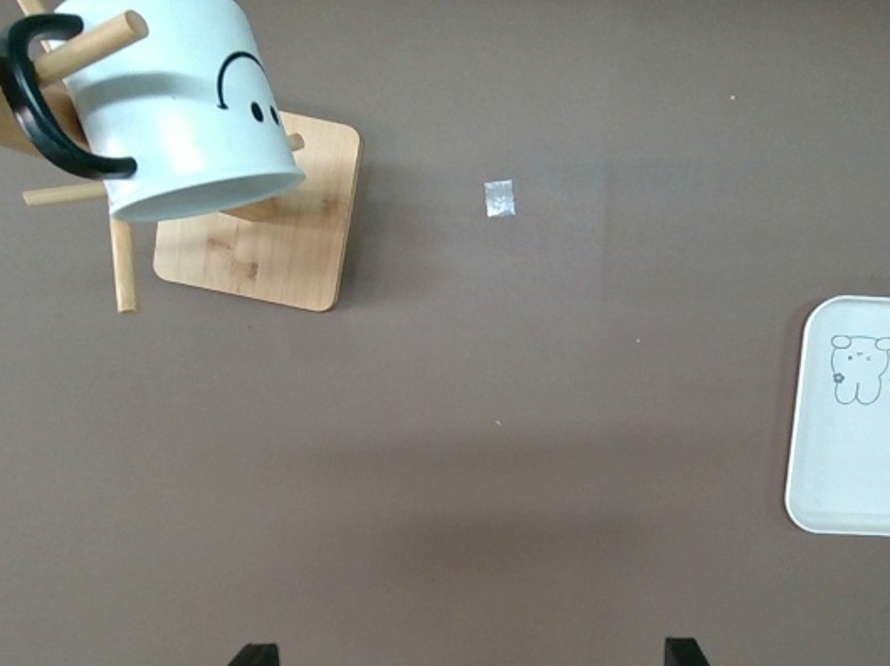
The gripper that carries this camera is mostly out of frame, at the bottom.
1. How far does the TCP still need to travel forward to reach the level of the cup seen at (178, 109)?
13.8 centimetres in the pointing direction.
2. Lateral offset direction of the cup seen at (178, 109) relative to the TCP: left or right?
The cup seen at (178, 109)? left.
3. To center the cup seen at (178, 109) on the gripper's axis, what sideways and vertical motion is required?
It's 14.0 centimetres to the left and 18.4 centimetres up in the gripper's frame.
